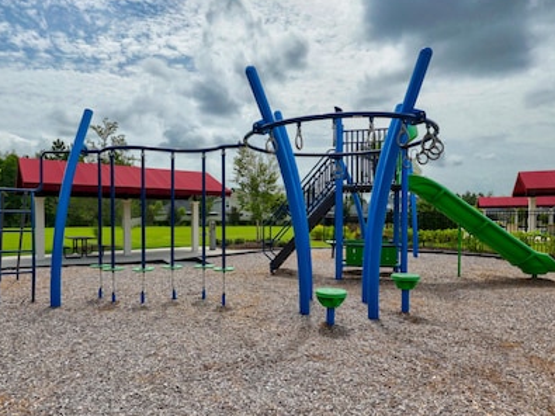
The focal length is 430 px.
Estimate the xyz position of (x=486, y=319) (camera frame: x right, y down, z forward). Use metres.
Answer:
(3.19, 1.72, 6.48)

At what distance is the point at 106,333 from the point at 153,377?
188 centimetres

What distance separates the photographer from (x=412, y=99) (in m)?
6.51

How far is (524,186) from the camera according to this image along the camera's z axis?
2222 centimetres

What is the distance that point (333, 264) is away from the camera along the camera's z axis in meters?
13.8

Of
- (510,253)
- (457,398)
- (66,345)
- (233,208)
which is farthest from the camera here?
(233,208)

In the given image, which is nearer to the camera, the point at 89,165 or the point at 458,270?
the point at 458,270

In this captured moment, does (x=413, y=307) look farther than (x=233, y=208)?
No

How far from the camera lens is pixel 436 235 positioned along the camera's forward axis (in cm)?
2087

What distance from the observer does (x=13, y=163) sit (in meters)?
50.6

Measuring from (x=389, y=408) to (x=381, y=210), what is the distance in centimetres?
370

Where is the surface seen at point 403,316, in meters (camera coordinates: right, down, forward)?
(1.97, 1.71, 6.61)

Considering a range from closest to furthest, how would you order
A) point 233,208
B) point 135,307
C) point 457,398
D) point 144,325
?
point 457,398
point 144,325
point 135,307
point 233,208

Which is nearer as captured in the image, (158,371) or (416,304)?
(158,371)

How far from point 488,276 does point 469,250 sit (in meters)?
6.83

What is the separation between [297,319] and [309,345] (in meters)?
1.25

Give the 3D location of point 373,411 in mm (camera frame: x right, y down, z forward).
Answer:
(773, 1649, 3368)

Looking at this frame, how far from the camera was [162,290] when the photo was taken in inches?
351

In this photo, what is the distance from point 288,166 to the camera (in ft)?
22.1

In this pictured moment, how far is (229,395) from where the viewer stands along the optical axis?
12.0ft

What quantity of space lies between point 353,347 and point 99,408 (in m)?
2.88

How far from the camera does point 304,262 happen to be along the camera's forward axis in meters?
6.84

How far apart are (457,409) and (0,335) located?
218 inches
